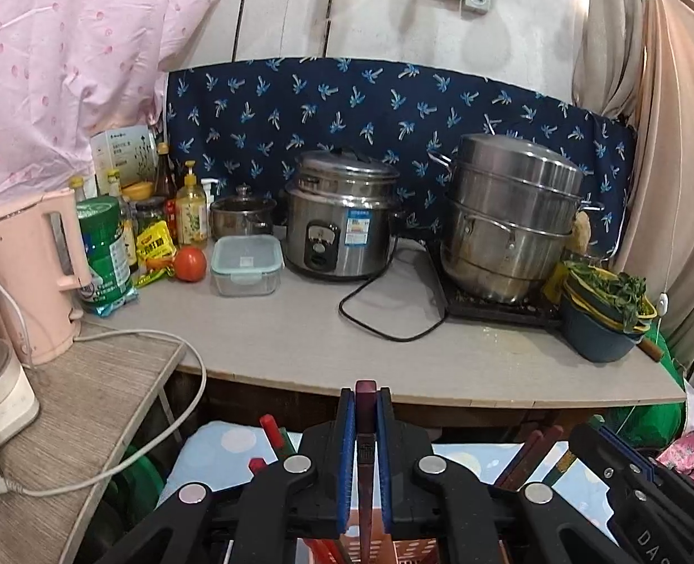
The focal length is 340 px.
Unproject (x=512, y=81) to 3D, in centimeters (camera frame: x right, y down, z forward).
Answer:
(50.1, -64.0, 84.6)

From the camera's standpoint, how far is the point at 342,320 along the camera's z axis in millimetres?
626

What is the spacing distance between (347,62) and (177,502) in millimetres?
953

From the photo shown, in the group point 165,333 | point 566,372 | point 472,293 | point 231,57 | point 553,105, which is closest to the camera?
point 165,333

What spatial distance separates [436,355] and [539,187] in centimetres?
35.2

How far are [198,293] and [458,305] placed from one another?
52.3 cm

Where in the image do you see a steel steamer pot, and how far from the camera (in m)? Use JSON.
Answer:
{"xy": [515, 220], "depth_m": 0.563}

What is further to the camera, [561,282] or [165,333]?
[561,282]

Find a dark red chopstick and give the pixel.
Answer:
[364,482]

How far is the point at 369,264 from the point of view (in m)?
0.75

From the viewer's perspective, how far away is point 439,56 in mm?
838

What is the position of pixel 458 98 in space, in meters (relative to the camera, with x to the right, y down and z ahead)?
(0.289, -0.498, 0.791)

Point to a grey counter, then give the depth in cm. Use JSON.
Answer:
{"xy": [362, 338], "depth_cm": 58.4}

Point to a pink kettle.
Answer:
[38, 267]

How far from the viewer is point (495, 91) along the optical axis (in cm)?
76.7

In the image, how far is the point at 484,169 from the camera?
57.3 centimetres

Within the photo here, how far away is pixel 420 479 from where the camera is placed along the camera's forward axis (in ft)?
0.23

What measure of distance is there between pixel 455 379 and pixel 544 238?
31.7 centimetres

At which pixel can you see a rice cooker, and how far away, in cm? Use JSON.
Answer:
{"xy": [342, 214], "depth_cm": 67.1}

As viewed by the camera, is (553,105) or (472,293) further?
(553,105)

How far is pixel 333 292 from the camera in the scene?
71.6 cm

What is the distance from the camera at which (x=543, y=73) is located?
817 millimetres
